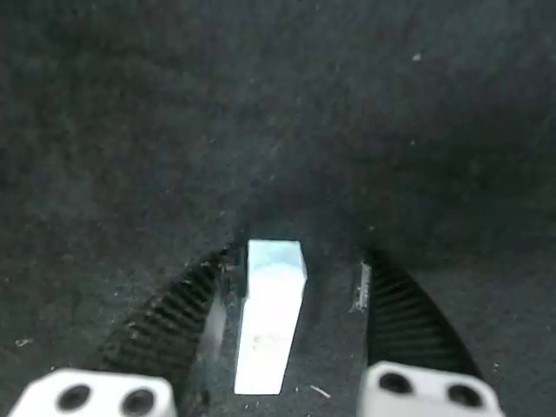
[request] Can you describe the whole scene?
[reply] A dark, speckled surface fills most of the view, with small bits of lint or debris scattered on it. At the bottom, two black ridged gripper fingers with white mounts reach in from either side. A white rectangular block sits between them, nearer to the left finger.
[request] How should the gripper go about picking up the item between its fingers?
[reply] Shift slightly left to center the block between the fingers, then close gently on its long sides.
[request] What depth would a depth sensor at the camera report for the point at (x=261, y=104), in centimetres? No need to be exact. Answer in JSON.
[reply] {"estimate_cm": 10}
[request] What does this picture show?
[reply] A close-up view from a robot's gripper shows a pale block between two dark, ridged fingers above a dark surface.
